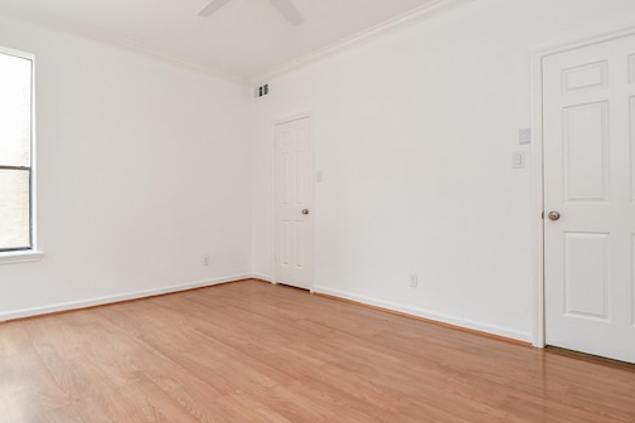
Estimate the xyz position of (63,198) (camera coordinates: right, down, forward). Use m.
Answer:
(-2.61, -0.14, 3.59)

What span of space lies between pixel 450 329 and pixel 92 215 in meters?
3.75

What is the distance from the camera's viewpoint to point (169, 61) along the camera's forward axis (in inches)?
173

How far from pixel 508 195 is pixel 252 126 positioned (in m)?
3.60

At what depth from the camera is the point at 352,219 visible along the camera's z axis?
4211 millimetres

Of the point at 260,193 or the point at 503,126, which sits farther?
the point at 260,193

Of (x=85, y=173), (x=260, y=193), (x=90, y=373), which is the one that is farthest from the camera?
(x=260, y=193)

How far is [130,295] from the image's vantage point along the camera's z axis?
4097mm

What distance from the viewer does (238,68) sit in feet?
16.1

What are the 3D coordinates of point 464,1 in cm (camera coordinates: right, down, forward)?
(127, -183, 329)

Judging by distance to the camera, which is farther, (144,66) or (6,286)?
(144,66)

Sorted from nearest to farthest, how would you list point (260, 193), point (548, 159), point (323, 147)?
1. point (548, 159)
2. point (323, 147)
3. point (260, 193)

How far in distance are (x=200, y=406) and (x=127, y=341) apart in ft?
4.10

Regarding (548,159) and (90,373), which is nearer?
(90,373)

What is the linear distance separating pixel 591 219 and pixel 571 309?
0.67 m

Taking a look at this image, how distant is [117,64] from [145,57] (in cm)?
36

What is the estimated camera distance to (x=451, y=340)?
3105 millimetres

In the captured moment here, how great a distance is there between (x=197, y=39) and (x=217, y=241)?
255cm

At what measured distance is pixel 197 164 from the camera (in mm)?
4768

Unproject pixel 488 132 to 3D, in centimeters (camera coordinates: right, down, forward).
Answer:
(142, -67, 322)

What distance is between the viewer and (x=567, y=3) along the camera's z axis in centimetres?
284

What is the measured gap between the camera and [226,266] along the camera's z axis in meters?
5.13

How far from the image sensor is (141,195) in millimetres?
4206
